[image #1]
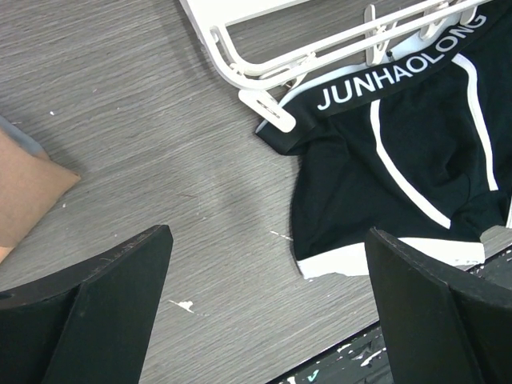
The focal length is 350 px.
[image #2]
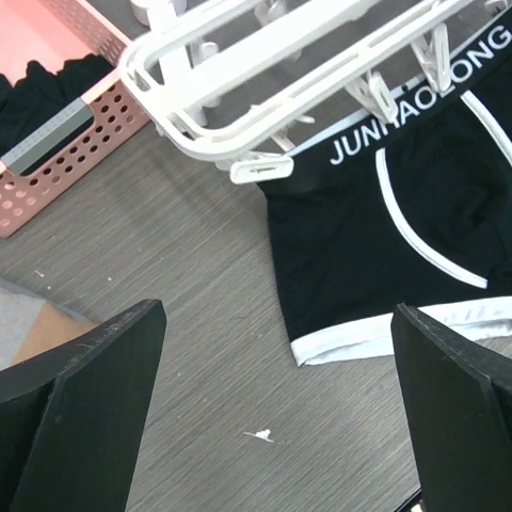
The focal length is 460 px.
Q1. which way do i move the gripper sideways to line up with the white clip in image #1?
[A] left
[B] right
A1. [B]

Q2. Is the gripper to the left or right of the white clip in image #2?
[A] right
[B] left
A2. [B]

